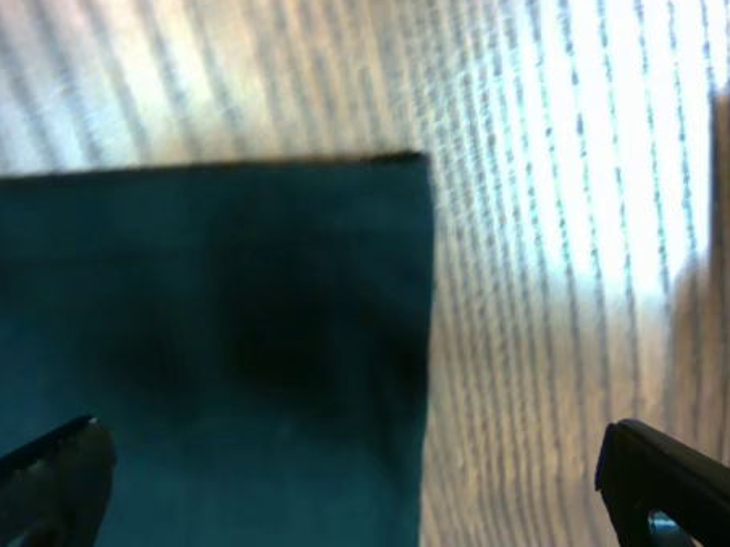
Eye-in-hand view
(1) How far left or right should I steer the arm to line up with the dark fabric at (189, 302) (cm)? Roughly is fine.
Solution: About 4 cm to the left.
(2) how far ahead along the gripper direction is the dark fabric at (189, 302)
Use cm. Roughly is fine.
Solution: 4 cm more.
